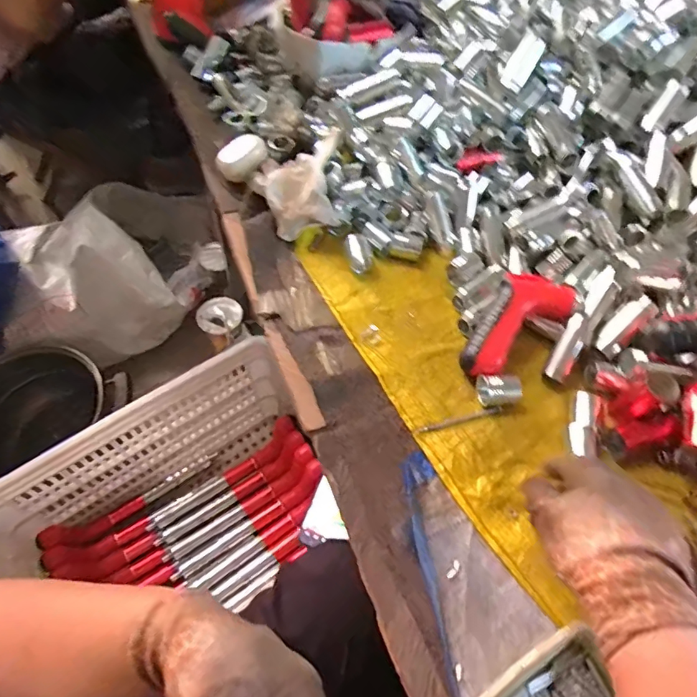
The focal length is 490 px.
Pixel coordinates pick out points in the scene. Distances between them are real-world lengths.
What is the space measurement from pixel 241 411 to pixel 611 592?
828 millimetres

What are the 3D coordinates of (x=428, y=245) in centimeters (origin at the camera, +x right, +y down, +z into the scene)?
(9.7, -12.5, 59.1)

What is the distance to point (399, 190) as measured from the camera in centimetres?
56.3

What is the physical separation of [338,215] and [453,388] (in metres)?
0.25

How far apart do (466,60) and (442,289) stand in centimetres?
30.4

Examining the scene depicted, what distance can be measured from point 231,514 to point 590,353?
0.73 metres

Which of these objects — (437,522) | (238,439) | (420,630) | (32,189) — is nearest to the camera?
(420,630)

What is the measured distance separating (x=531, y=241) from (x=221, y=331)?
67.1 centimetres

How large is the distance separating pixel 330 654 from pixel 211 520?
524mm

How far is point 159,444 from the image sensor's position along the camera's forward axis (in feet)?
3.00

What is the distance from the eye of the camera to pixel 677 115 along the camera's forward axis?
1.959ft

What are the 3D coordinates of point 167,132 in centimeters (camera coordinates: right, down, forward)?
(-47.5, -56.4, 127.8)

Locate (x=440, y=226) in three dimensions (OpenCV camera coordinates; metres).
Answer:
(0.107, -0.143, 0.571)

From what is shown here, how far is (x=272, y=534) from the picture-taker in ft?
3.03

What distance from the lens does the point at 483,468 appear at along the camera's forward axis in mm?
438

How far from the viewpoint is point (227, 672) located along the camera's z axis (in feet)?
0.84

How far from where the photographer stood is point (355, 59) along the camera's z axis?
25.39 inches

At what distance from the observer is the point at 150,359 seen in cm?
114.2

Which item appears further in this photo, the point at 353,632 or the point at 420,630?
the point at 353,632

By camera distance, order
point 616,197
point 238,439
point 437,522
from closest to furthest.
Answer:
point 437,522 → point 616,197 → point 238,439

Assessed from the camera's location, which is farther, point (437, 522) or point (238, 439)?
point (238, 439)

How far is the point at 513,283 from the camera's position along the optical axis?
1.614ft
